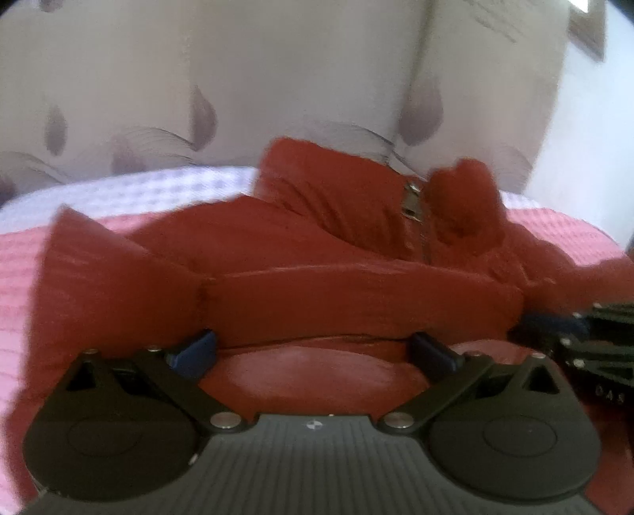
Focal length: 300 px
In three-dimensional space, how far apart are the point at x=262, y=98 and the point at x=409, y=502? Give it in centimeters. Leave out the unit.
33.3
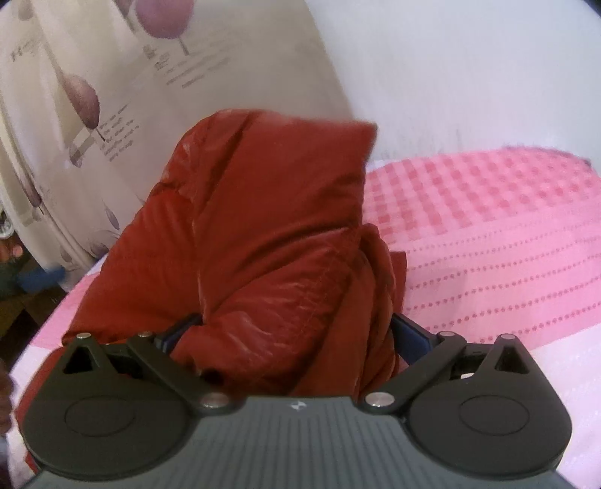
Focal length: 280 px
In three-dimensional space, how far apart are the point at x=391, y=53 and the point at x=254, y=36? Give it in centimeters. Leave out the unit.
15.7
